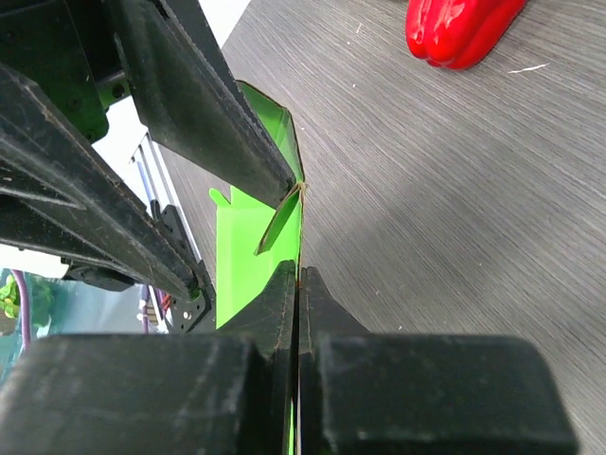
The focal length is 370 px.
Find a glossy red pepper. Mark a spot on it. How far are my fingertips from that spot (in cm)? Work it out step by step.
Where the fingertips would meet: pixel (297, 272), depth ≈ 14.9 cm
Glossy red pepper: pixel (451, 33), depth ≈ 26.2 cm
Forward = object depth - fingertip depth = 26.2 - 14.9 = 11.3 cm
Right of the fingertips ≈ 10.7 cm
Down from the fingertips ≈ -15.6 cm
Straight-line distance = sqrt(forward^2 + right^2 + down^2) = sqrt(11.3^2 + 10.7^2 + (-15.6)^2) = 22.0 cm
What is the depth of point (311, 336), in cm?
7.7
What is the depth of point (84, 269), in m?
0.399
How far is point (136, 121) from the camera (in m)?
0.685
